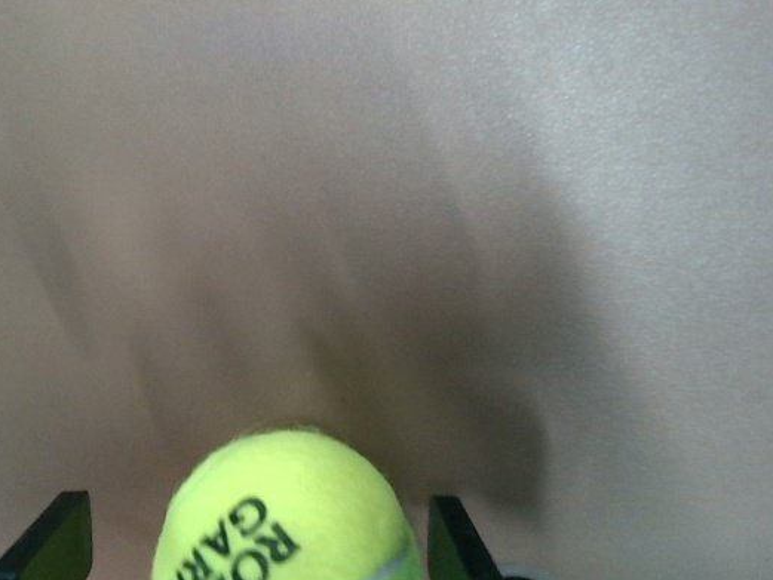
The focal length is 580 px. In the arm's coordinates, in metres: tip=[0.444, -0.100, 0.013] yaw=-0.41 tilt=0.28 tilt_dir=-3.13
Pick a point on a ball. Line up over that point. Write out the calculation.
Ball: pixel (288, 543)
Going straight down, the gripper lands at: (265, 509)
Error right in the image ≈ 0.018 m
Error up in the image ≈ 0.017 m, after correcting for the viewing angle (in raw pixels, the point is below the landing spot)
Image right, in the arm's axes = (cos(yaw), sin(yaw)) = (cos(-0.41), sin(-0.41)) = (0.917, -0.399)
Image up, in the arm's axes = (-sin(yaw), cos(yaw)) = (0.399, 0.917)
Move = error right × image right + error up × image up = 0.018 × (0.917, -0.399) + 0.017 × (0.399, 0.917) = (0.023, 0.008) m
Target = tip + move = (0.444, -0.100) + (0.023, 0.008) = (0.467, -0.092) m
Distance to move = √(0.023² + 0.008²) = 0.024 m
Lined up before moving (within 0.02 m)? 0.024 ≥ 0.02, so no
